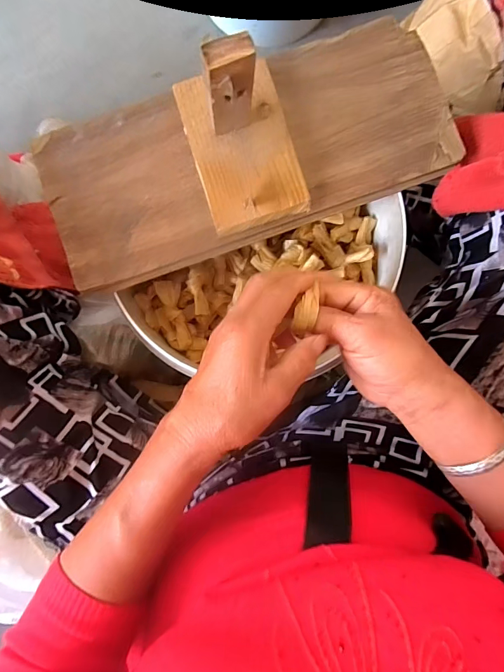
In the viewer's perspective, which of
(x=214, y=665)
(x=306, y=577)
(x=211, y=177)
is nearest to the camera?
(x=214, y=665)

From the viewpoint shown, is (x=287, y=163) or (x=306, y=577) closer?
(x=306, y=577)

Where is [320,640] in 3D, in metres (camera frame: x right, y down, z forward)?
(0.037, 0.163, 0.206)

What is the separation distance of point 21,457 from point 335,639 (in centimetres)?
27.4

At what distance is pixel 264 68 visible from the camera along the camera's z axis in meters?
0.35

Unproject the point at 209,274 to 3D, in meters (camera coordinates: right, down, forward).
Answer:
(-0.049, -0.070, 0.436)

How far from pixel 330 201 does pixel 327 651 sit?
0.34 m

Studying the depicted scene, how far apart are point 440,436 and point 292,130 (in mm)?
299

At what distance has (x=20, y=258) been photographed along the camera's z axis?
0.42m

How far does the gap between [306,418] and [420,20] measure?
652mm

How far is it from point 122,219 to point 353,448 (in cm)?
30.8

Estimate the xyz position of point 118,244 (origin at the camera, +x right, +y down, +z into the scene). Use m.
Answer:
(-0.127, -0.087, 0.366)

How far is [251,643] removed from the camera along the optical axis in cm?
21.2

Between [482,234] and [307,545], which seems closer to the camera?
[307,545]

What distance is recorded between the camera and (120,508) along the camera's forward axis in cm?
25.3

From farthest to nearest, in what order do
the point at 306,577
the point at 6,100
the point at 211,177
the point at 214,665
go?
the point at 6,100, the point at 211,177, the point at 306,577, the point at 214,665

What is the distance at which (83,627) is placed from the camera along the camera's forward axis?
0.24 meters

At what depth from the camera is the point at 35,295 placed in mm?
415

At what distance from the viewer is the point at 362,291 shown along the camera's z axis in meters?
0.29

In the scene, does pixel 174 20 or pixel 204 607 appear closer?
pixel 204 607

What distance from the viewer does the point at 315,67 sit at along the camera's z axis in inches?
14.56

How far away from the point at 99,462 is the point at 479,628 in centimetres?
30.1

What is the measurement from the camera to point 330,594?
0.22 meters
